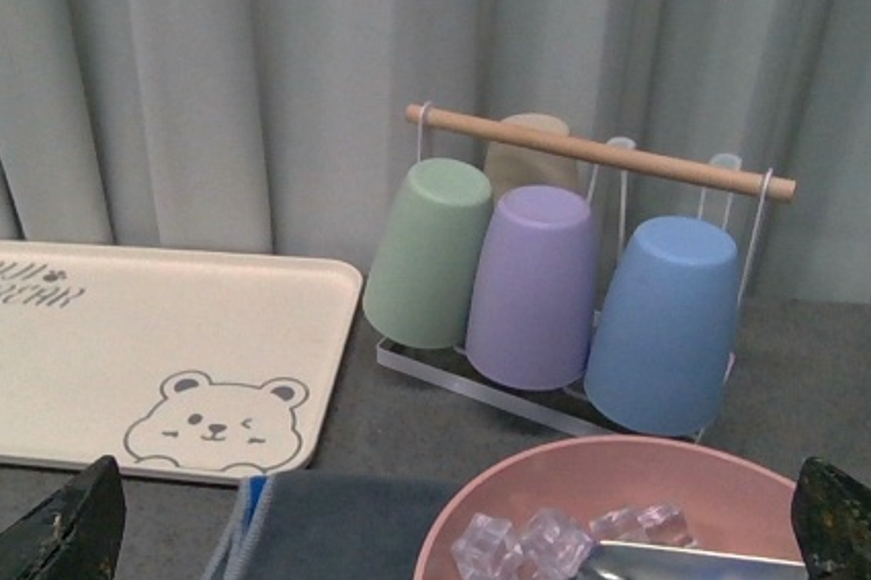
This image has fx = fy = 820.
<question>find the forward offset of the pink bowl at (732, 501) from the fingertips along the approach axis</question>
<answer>199 millimeters</answer>
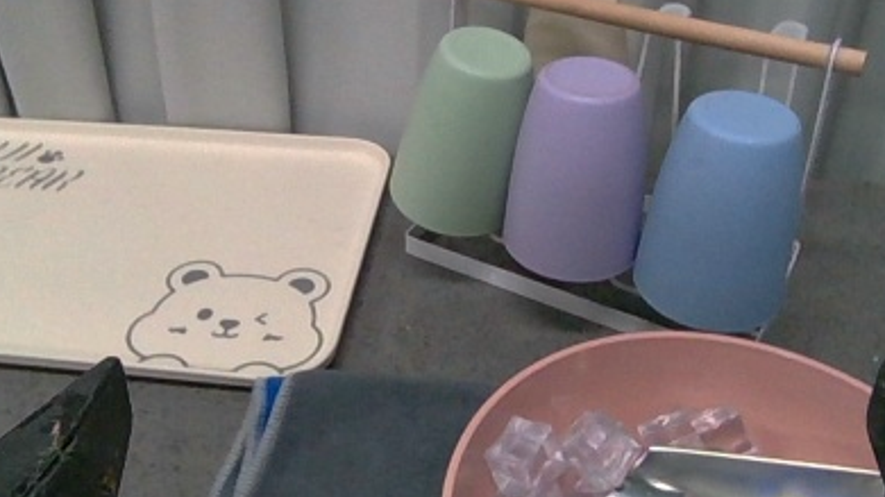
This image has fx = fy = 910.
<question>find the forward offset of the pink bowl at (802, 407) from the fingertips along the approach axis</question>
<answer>201 millimeters</answer>
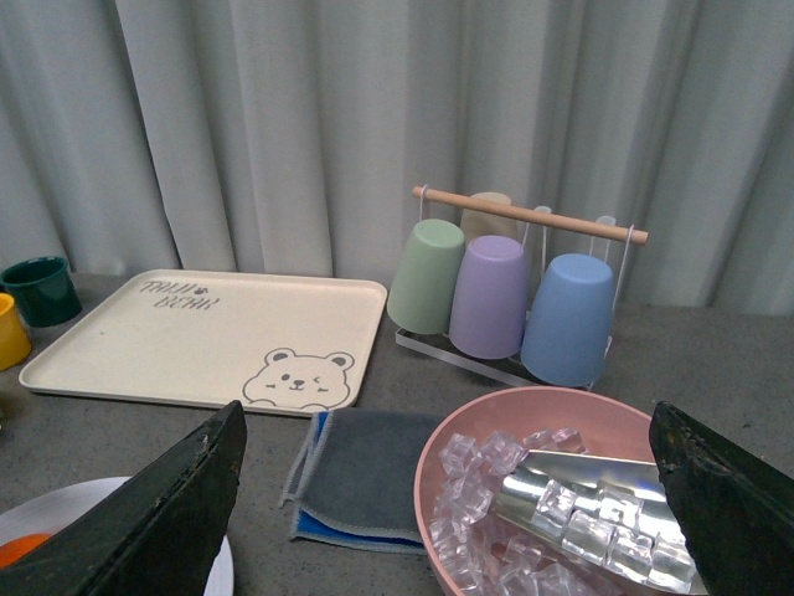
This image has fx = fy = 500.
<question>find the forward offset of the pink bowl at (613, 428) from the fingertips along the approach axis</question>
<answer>199 millimeters</answer>
